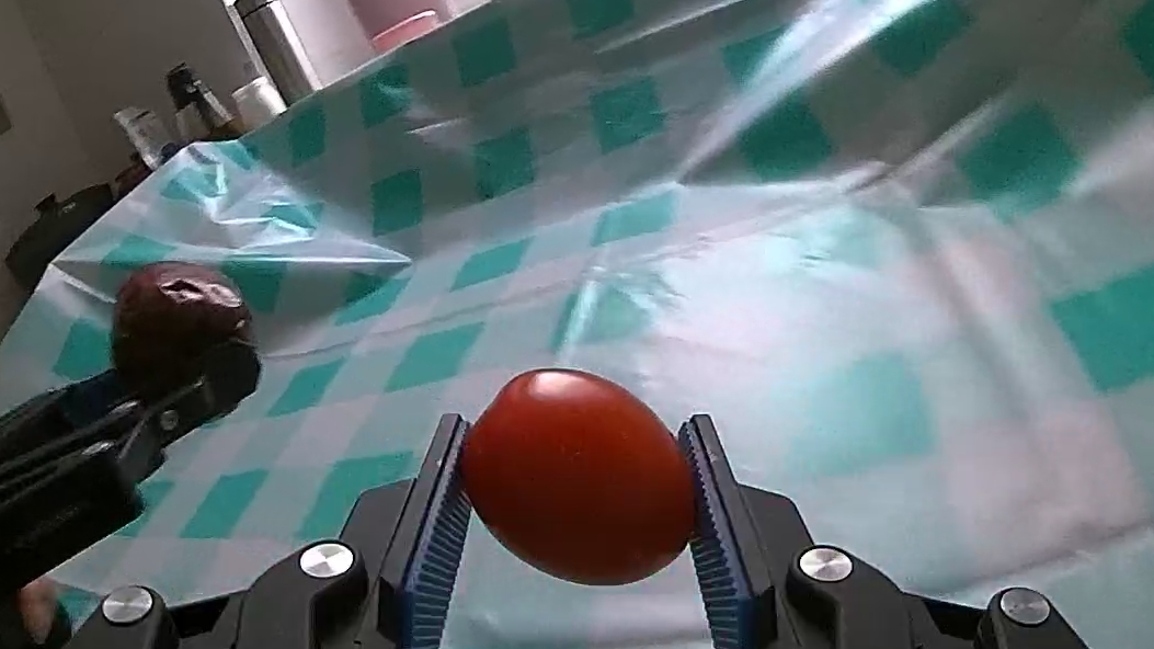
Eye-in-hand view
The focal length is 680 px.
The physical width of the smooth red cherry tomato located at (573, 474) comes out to 4 centimeters.
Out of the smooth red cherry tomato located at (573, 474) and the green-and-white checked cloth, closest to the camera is the smooth red cherry tomato.
